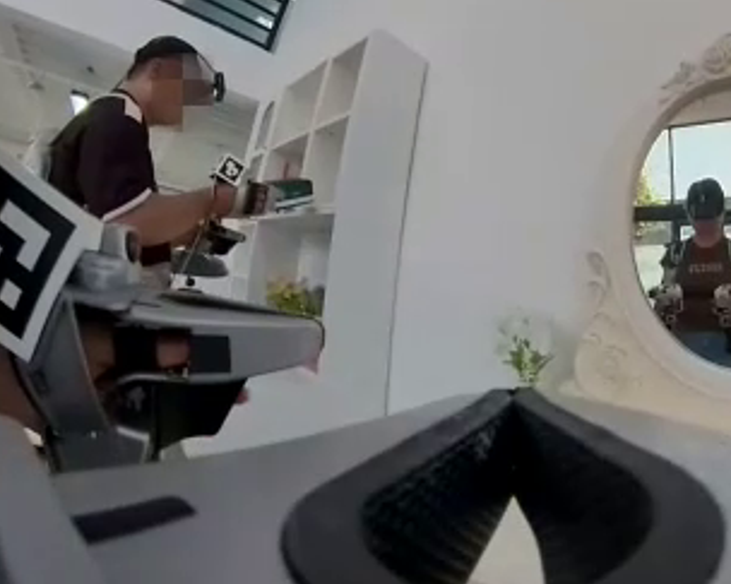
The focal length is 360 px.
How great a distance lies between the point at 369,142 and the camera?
111.0 cm

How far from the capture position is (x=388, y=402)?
1.224 m

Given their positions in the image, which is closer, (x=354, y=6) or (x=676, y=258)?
(x=676, y=258)

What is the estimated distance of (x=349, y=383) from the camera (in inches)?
45.85

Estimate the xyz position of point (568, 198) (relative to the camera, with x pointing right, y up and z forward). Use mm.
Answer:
(464, 212, 728)

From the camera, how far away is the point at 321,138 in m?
1.304

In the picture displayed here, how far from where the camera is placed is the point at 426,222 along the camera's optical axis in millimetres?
1123

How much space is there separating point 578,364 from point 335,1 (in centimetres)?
269.4

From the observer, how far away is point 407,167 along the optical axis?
119.5 centimetres

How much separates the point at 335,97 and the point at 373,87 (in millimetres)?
270

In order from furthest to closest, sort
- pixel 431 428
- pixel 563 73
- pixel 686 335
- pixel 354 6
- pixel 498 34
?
pixel 354 6 → pixel 498 34 → pixel 563 73 → pixel 686 335 → pixel 431 428

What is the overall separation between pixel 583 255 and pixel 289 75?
2.548 m

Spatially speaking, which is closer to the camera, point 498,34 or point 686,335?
point 686,335

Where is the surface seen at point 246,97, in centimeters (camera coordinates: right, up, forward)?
(-116.7, 165.6, 310.5)

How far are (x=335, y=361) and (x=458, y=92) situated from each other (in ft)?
3.062

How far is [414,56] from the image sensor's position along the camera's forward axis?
1.160 metres

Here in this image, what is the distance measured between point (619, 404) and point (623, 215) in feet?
1.261

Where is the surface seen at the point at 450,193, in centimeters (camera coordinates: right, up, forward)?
(24.6, 29.5, 104.7)

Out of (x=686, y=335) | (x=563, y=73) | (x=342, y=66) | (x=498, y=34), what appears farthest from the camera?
(x=342, y=66)

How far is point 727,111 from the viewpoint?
1.314 feet

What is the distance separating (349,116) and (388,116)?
14.0 centimetres

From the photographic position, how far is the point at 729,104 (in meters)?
0.394

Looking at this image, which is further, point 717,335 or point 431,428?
point 717,335
